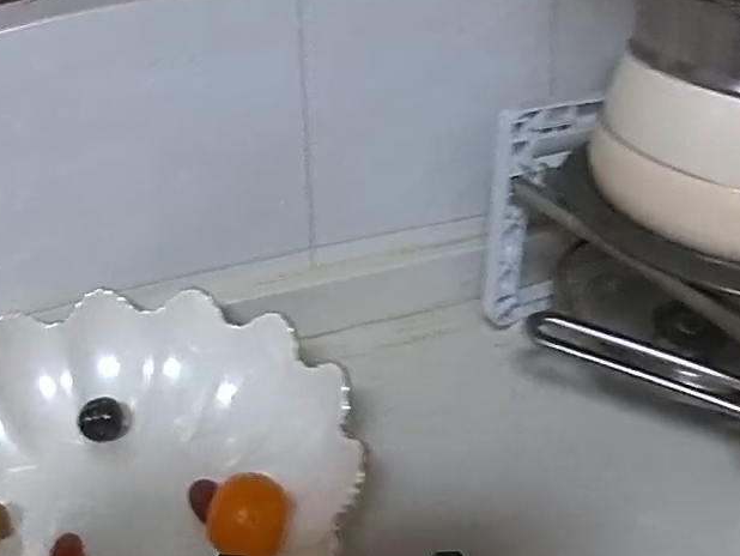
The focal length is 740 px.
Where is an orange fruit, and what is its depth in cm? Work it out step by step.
Position in the image: (250, 506)
Edge pixels: (209, 502), (285, 528)
Apparent size = sqrt((285 - 209)^2 + (528 - 502)^2) = 80 px
Real size ≈ 3.9 cm
Depth = focal length * real size / apparent size = 740 * 3.9 / 80 = 36.1 cm
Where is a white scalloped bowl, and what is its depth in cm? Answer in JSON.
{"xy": [217, 398], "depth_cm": 44.0}
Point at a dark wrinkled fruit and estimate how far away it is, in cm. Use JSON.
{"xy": [103, 419], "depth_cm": 43.0}
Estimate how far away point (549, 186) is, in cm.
43.4
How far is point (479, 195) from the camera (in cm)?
53.5
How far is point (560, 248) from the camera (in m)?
0.508
